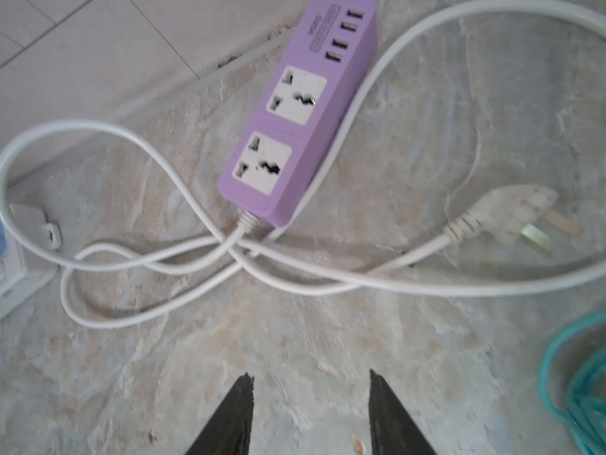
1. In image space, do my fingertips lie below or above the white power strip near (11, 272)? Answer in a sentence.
In the picture, the fingertips are below the white power strip near (11, 272).
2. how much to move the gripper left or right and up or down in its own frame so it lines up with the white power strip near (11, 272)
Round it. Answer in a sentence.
The alignment correction needed for the white power strip near (11, 272) in the tool frame is 28 centimetres left and 4 centimetres down.
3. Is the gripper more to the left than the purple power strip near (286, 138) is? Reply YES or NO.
NO.
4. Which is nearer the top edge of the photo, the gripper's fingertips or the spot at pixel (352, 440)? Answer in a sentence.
The gripper's fingertips are nearer the top of the photo than the spot at pixel (352, 440).
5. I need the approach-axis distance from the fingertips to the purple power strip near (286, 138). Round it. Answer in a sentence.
Only counting the approach direction, the purple power strip near (286, 138) is forward of the fingertip plane by 13 centimetres.
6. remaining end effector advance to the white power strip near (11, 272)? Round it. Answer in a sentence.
In the gripper's forward direction, the gap from the tips to the white power strip near (11, 272) measures 15 centimetres.
